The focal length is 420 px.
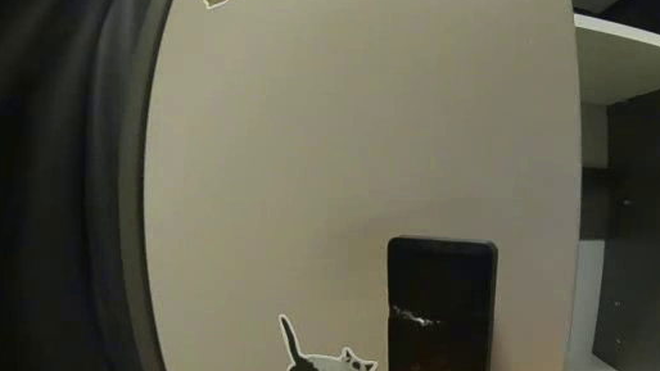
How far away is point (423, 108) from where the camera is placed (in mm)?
143

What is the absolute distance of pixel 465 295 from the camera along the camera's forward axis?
90mm

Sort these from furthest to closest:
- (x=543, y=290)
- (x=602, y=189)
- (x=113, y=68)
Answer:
(x=113, y=68)
(x=602, y=189)
(x=543, y=290)

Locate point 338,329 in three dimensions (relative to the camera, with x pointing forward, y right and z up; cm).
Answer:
(14.4, 0.1, -6.0)

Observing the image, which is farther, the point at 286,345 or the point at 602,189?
the point at 602,189

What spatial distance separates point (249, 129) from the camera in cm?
15.3

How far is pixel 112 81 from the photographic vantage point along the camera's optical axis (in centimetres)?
67.0

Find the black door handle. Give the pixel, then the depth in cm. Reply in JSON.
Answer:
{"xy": [439, 370], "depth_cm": 9.2}

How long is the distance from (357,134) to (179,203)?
0.246ft

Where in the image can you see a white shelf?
[636,51]

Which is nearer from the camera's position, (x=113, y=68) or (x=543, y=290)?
(x=543, y=290)

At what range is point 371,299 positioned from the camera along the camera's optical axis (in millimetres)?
143

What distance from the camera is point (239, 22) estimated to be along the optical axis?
0.510 feet

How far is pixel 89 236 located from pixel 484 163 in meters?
0.725

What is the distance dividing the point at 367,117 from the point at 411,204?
3.9cm

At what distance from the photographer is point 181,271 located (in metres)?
0.154

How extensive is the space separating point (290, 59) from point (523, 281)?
128 millimetres

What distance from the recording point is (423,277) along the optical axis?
9.5cm

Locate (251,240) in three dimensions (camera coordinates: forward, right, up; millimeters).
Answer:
(151, -30, -23)
